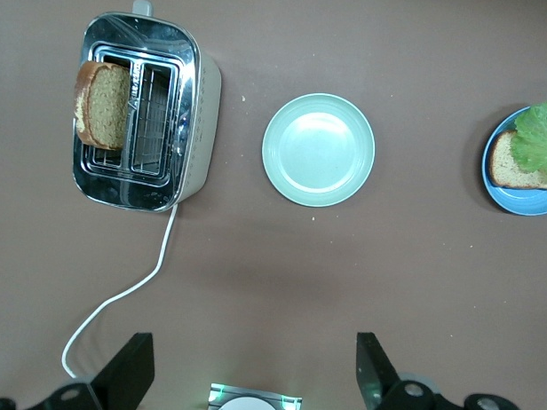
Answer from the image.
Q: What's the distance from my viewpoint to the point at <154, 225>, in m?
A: Around 0.659 m.
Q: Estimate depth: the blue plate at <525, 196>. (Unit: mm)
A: Maybe 626 mm.
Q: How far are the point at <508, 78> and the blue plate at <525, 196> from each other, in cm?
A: 21.6 cm
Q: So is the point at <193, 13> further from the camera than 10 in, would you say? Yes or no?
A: Yes
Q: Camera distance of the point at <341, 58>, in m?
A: Approximately 0.598 m.
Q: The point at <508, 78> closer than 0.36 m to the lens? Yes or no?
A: No
